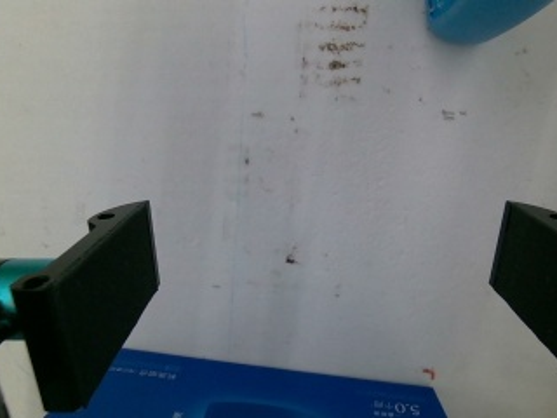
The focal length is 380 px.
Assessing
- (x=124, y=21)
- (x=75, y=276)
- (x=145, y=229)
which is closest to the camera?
(x=75, y=276)

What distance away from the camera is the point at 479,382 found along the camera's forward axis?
0.274 metres

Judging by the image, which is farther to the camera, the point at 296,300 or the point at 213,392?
the point at 296,300

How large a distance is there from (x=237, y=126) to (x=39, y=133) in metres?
0.139

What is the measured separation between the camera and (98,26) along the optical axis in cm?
24.9

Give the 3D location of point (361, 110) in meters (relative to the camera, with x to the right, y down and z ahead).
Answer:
(0.055, -0.065, 0.247)

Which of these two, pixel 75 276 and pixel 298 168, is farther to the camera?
pixel 298 168

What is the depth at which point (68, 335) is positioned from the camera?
0.066 m

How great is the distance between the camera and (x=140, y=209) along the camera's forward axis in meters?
0.094

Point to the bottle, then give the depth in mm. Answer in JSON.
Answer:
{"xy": [483, 18], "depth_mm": 184}

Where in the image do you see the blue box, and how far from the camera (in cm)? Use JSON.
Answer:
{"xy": [253, 396], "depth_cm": 24.7}

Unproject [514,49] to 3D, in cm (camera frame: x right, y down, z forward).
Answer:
(15.1, -10.2, 23.4)

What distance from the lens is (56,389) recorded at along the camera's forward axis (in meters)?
0.068

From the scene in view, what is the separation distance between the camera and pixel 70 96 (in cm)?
25.8

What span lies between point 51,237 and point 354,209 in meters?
0.218

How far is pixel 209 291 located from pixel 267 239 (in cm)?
5.8

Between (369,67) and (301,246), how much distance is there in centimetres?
12.8

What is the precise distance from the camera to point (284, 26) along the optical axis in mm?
241

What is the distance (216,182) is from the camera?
26.1 centimetres
